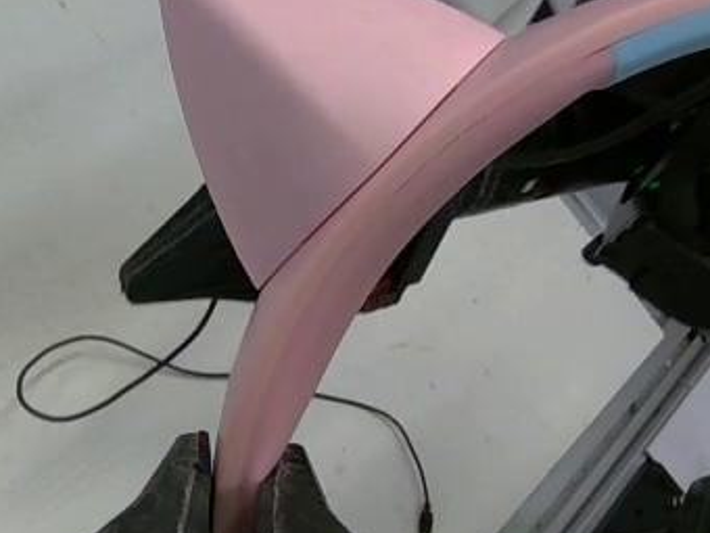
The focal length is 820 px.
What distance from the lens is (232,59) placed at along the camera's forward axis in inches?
4.62

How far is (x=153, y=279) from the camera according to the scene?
0.931 feet

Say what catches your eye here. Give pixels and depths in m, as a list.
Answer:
- pink triangular cat ear [293, 90]: 0.113 m

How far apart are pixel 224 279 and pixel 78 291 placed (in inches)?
8.43

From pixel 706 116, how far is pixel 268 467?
23.2cm

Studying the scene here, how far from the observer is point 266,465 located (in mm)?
119

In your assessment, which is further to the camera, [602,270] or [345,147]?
[602,270]

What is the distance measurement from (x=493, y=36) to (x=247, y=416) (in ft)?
0.205

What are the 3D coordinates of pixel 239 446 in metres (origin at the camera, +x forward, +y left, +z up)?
(0.116, 0.017, -0.026)

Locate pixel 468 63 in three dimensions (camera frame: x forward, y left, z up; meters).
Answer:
(0.114, -0.015, 0.026)

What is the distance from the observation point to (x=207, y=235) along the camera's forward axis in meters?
0.280

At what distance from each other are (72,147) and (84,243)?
6.6cm

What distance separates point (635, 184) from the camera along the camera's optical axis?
320mm

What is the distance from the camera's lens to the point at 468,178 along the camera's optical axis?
0.378 ft

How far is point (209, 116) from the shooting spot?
123 mm

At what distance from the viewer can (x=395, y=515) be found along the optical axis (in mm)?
522

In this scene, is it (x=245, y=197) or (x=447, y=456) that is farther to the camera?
(x=447, y=456)

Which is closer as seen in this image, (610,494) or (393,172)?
(393,172)
